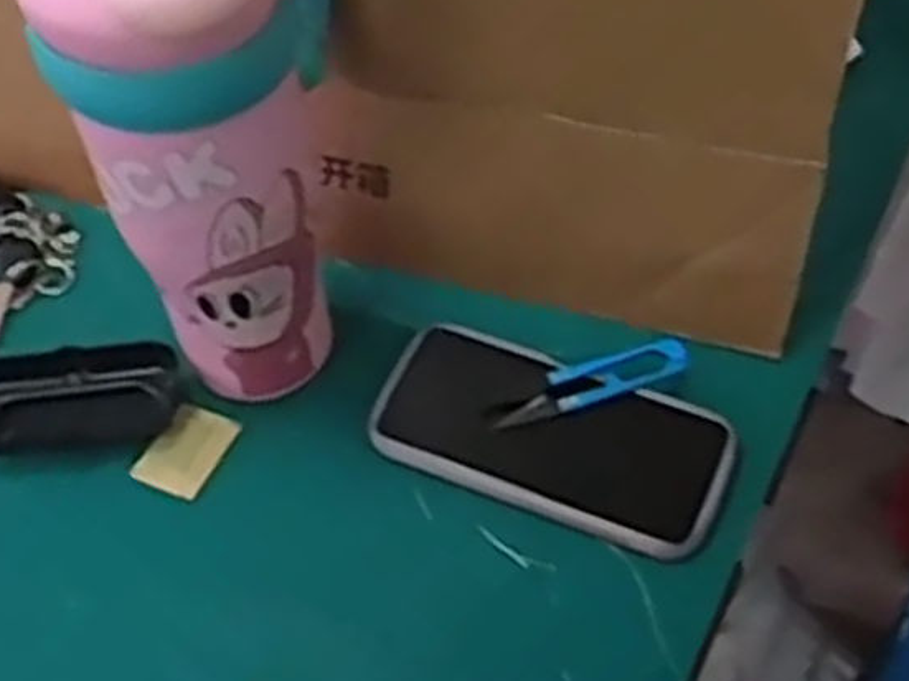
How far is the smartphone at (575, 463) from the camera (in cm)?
61.6
